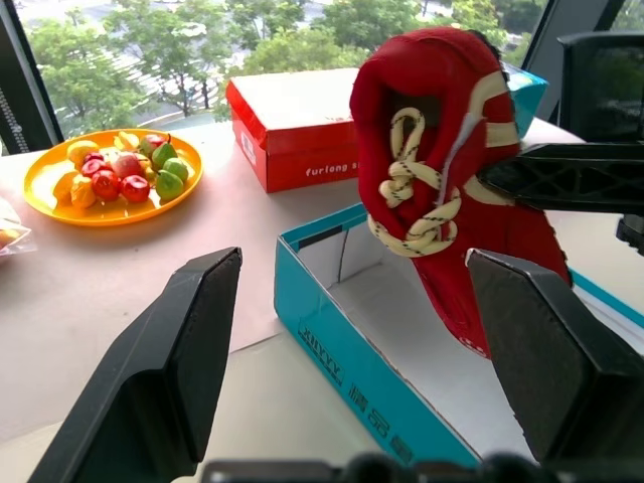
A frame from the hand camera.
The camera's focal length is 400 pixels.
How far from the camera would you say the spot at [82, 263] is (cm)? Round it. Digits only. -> 40
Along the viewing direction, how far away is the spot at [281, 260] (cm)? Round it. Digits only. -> 31
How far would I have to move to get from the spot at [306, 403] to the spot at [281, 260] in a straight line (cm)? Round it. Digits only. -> 11
